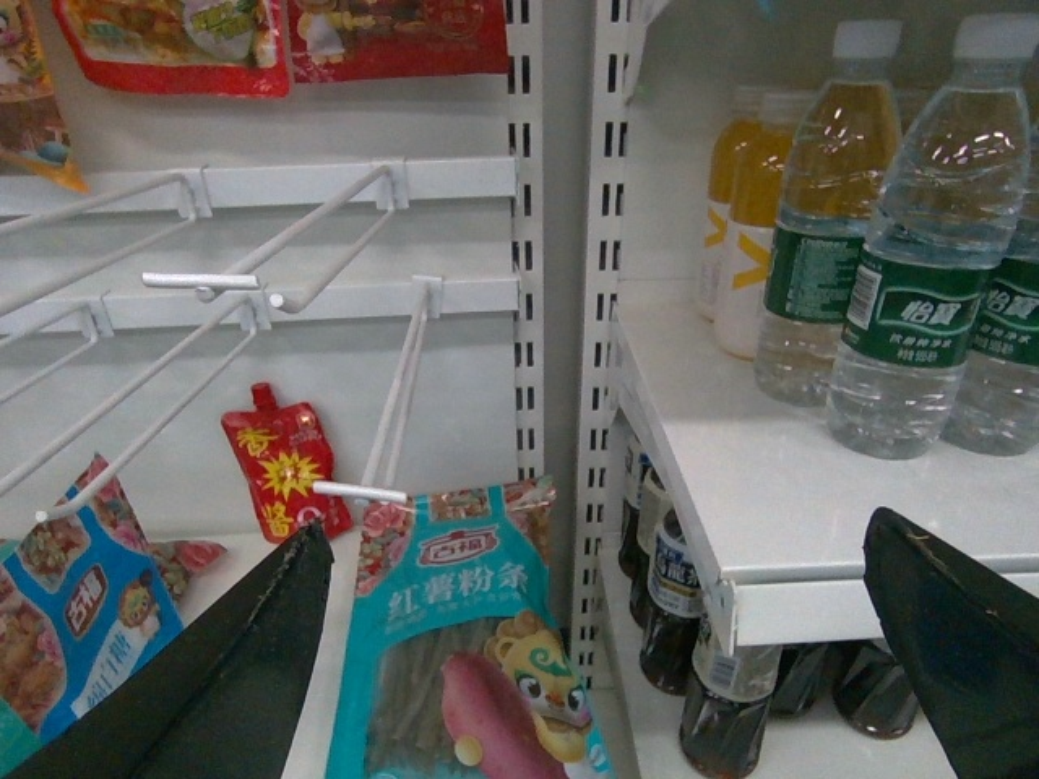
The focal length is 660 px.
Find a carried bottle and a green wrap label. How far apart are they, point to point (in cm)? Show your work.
Carried bottle: at (947, 210), depth: about 31.2 cm
Green wrap label: at (911, 312), depth: about 33.5 cm
Offset across the image: about 4.6 cm
Depth offset = 33.5 - 31.2 = 2.3 cm
Distance = sqrt(offset across the image^2 + depth offset^2) = sqrt(4.6^2 + 2.3^2) = 5.1 cm
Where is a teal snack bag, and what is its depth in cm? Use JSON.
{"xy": [463, 688], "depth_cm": 46.3}
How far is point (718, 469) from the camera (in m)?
0.377
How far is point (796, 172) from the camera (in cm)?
37.9
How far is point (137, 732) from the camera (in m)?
0.062
